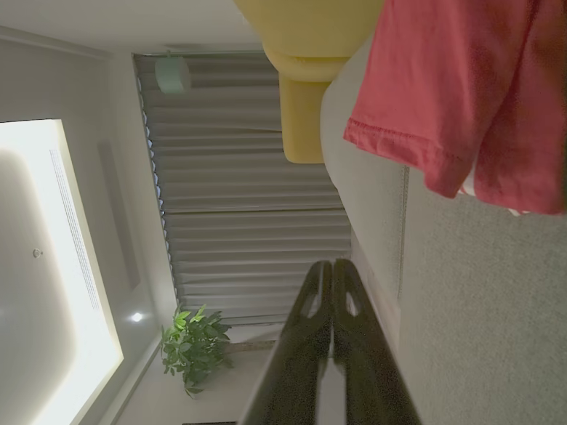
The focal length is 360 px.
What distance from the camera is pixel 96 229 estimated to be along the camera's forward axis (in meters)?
3.487

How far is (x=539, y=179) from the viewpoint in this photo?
0.140 meters

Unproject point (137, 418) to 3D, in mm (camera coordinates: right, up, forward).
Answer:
(-1251, -1761, 3069)

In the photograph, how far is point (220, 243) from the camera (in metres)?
4.139

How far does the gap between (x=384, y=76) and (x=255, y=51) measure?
3.605 metres

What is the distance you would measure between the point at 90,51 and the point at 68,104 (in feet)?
1.710

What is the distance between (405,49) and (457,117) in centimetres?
7.2

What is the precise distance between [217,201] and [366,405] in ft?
13.156

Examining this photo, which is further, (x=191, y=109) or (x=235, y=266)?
(x=235, y=266)

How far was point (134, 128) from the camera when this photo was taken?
382.4 centimetres

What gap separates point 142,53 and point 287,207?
1.999 m

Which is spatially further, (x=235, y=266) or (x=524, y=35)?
(x=235, y=266)

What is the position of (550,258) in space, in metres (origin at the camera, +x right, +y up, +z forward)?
(0.123, -0.021, 0.149)

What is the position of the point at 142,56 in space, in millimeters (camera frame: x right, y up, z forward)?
(-1303, 1459, 3652)

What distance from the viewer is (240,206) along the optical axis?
3995 millimetres

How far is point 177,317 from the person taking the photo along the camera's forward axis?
12.507ft

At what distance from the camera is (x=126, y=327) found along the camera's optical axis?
384.0 centimetres

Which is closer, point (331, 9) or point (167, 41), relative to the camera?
point (331, 9)

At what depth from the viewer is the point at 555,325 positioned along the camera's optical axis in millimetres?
144

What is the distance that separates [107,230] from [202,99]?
1.571 meters

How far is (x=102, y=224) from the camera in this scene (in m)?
3.592

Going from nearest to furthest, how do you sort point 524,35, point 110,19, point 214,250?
point 524,35
point 110,19
point 214,250

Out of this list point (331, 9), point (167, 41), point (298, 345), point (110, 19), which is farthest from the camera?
point (167, 41)
